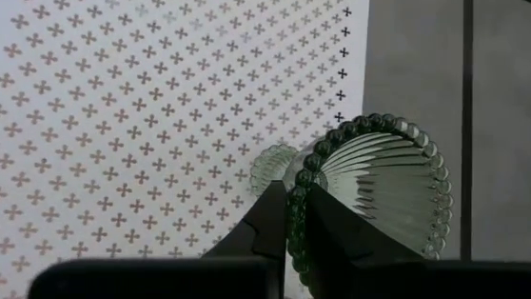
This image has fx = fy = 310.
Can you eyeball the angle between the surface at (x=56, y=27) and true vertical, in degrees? 90°
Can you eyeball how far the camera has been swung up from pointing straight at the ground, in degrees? 19°
